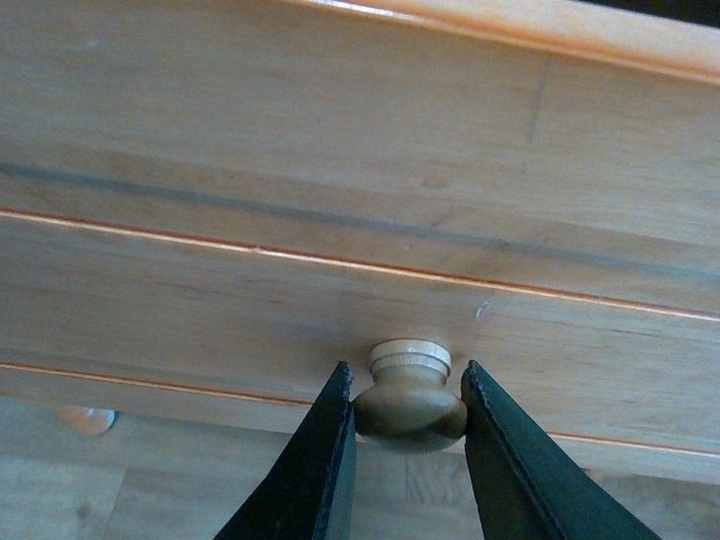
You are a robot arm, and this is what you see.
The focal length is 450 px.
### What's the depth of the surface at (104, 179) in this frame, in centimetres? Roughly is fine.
6

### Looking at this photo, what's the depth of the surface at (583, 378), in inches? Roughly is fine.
4

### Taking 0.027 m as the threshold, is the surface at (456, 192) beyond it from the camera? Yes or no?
Yes

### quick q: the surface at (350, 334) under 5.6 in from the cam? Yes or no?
Yes

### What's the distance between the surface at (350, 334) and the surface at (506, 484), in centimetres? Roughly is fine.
4

